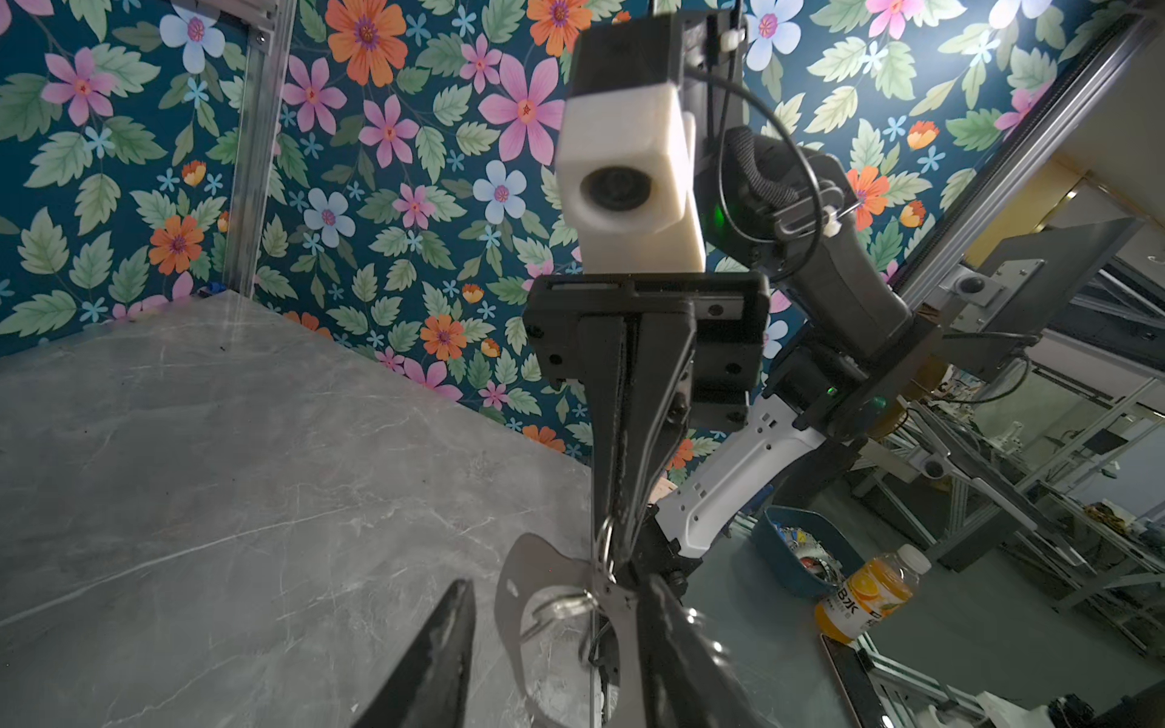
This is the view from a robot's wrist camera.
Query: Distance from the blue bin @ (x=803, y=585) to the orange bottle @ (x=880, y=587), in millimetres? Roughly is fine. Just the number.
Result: 116
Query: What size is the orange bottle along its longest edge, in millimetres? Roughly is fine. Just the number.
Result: 202
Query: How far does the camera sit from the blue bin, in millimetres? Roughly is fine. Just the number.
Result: 731
